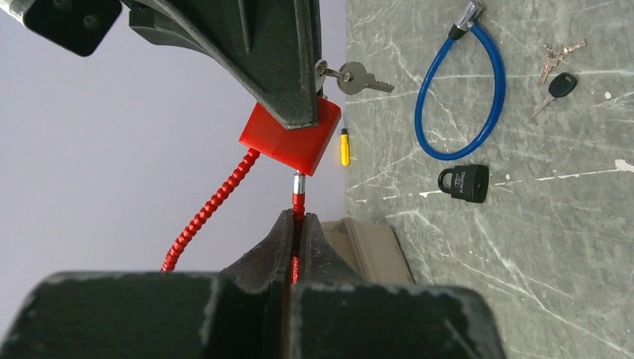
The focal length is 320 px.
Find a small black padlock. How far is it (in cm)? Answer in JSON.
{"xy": [467, 188], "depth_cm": 47.9}
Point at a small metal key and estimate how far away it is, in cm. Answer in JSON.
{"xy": [562, 85], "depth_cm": 39.4}
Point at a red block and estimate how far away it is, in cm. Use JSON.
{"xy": [296, 146], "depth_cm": 12.9}
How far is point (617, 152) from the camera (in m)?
0.344
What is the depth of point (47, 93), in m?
0.602
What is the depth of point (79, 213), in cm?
60.8
